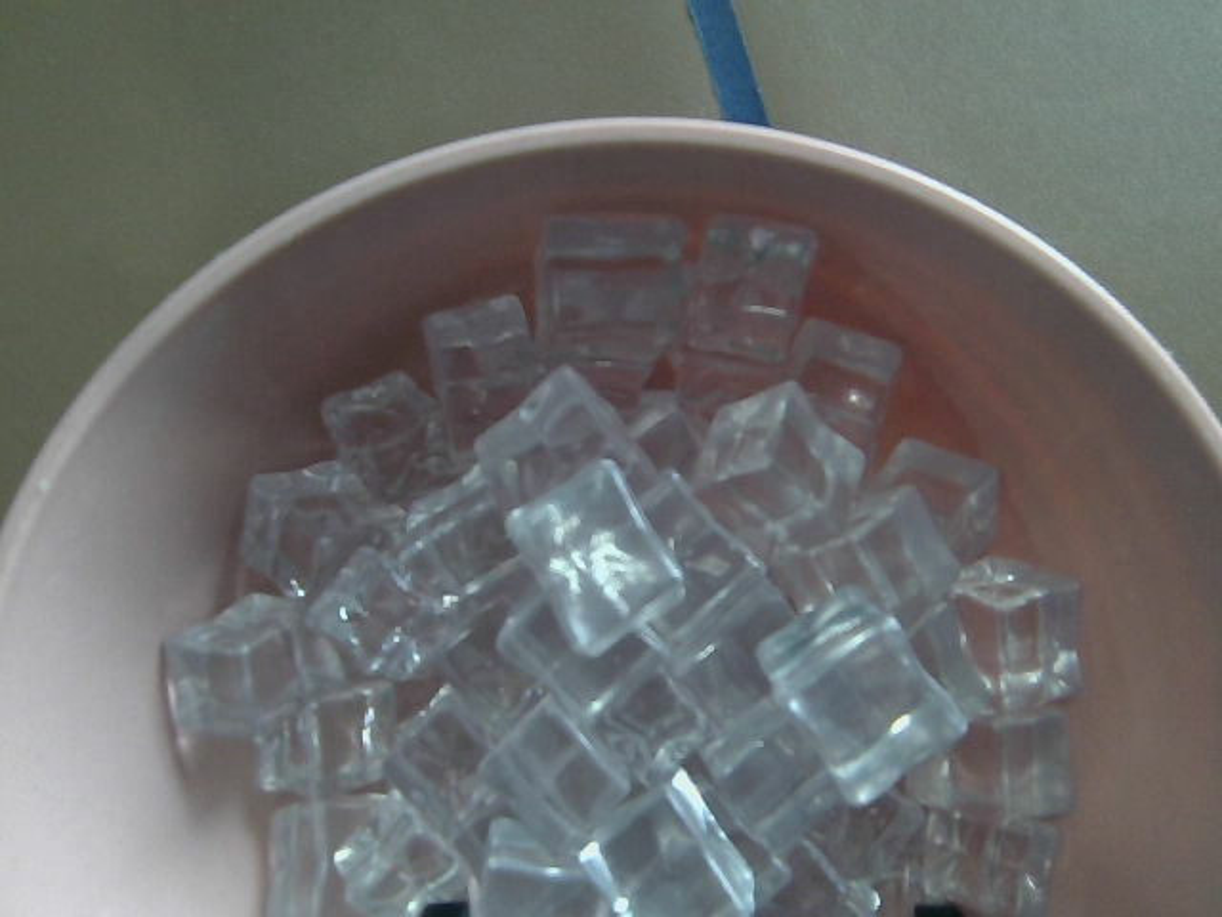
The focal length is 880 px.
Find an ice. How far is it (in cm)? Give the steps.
Location: (594, 554)
Edge pixels: (552, 489), (634, 622)
Size in pixels = sqrt((634 - 552)^2 + (622 - 489)^2) = 156 px
Real size: about 2.8 cm
Depth = focal length * real size / size in pixels = 880 * 2.8 / 156 = 15.8 cm
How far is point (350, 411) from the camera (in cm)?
17.6
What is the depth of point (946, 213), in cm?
12.1
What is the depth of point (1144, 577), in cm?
15.3
